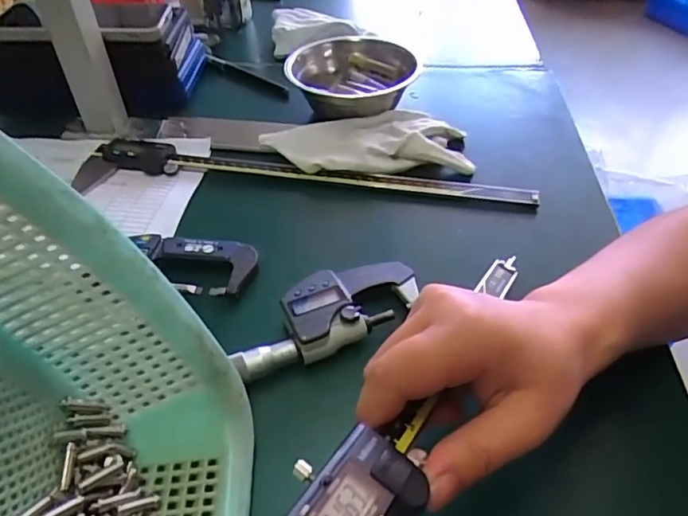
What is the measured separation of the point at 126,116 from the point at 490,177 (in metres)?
0.34

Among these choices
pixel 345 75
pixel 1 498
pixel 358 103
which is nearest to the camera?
pixel 1 498

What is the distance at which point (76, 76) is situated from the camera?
455 millimetres

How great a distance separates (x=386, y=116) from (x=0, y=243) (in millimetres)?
357

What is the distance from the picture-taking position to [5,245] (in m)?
0.20

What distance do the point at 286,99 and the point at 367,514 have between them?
450mm

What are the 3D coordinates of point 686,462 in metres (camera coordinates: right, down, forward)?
(0.179, 0.107, 0.279)

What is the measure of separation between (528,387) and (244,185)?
315mm

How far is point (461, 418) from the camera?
0.24 m

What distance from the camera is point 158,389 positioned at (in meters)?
0.27

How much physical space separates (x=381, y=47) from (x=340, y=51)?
0.04 meters

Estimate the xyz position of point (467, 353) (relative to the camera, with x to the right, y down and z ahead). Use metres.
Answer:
(0.049, 0.037, 0.209)

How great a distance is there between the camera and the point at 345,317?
1.044 feet

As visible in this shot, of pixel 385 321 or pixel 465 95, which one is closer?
pixel 385 321

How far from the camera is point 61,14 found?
415mm

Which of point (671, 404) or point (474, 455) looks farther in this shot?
point (671, 404)

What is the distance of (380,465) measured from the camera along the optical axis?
190 mm

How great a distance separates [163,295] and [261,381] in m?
0.09

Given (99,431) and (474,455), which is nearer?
(474,455)

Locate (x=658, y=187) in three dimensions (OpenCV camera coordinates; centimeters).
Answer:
(61.3, -13.7, 104.1)

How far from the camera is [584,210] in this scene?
0.42 meters

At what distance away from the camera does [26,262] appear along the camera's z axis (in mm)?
212

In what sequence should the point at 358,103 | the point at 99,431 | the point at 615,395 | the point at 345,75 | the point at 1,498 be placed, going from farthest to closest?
the point at 345,75 > the point at 358,103 > the point at 615,395 > the point at 99,431 > the point at 1,498
